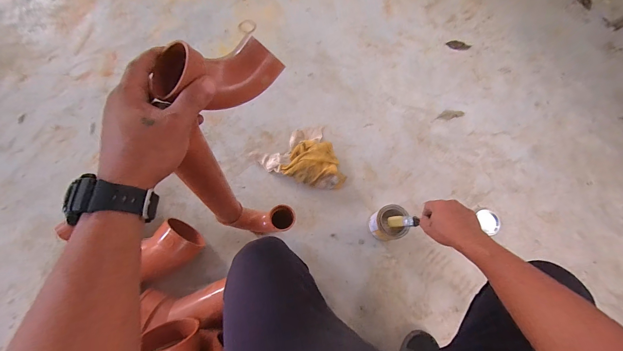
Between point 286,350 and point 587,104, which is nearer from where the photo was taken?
point 286,350

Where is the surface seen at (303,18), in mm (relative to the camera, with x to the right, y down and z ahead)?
(-28, -581, 997)

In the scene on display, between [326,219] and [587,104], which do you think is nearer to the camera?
[326,219]

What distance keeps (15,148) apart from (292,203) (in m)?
0.854

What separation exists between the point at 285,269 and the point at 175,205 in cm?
47.9

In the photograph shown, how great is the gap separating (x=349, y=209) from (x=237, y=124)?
433mm

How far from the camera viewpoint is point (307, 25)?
0.988 metres

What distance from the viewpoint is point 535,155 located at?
2.823ft

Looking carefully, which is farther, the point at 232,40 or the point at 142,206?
the point at 232,40

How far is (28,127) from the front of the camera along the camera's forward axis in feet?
2.795

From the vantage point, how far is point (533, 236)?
0.775 metres

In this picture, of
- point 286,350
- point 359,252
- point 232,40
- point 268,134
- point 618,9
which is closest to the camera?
point 286,350

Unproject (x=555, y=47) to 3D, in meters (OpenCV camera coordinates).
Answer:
(0.859, -0.450, 0.948)

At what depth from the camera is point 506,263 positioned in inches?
15.76

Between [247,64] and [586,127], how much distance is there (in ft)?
3.775

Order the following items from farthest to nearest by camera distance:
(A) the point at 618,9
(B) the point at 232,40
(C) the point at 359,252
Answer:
1. (A) the point at 618,9
2. (B) the point at 232,40
3. (C) the point at 359,252

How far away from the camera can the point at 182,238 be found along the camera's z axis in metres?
0.670

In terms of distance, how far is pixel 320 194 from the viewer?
31.56 inches

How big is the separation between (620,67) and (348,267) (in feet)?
3.822

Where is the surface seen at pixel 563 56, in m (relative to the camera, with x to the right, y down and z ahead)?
(0.883, -0.417, 0.943)

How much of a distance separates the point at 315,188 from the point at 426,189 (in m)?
0.333

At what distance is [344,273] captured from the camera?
734 millimetres

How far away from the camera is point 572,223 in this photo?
81.0 centimetres
